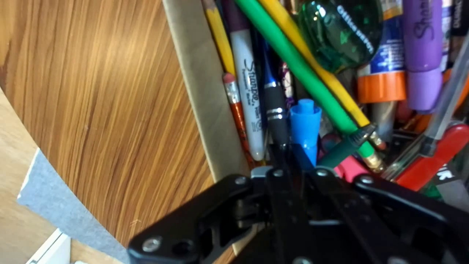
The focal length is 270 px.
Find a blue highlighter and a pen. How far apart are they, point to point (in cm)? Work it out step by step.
Blue highlighter: at (305, 112), depth ≈ 15.9 cm
Pen: at (238, 23), depth ≈ 15.1 cm
Offset in the image plane ≈ 6.3 cm
Depth offset = 15.9 - 15.1 = 0.8 cm
Straight-line distance = √(offset in the image plane² + depth offset²) = √(6.3² + 0.8²) = 6.4 cm
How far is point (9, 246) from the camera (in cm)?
192.7
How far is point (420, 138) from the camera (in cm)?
16.5
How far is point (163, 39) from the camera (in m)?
0.22
